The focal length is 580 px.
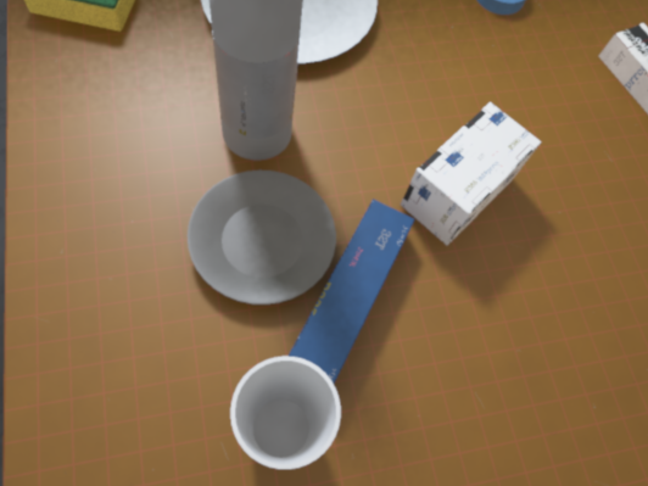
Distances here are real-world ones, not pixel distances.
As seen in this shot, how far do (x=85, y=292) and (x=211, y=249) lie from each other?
12.3 centimetres

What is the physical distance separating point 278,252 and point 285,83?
0.532ft

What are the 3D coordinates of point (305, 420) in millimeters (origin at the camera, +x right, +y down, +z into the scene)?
(-17, 158, 512)

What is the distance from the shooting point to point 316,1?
0.721 m

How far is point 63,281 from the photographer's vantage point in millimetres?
546

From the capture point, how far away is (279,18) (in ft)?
1.491

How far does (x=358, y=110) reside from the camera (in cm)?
66.4

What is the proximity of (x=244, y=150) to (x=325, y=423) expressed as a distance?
299 millimetres

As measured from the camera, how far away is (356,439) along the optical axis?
0.514 m

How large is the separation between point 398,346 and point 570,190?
27.4cm

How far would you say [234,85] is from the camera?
520 millimetres

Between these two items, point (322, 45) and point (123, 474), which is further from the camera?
point (322, 45)

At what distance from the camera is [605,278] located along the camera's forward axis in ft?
1.990

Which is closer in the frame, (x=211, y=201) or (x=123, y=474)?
(x=123, y=474)

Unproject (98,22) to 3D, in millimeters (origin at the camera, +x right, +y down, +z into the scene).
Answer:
(-259, -253, 667)

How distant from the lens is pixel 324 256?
1.858 feet
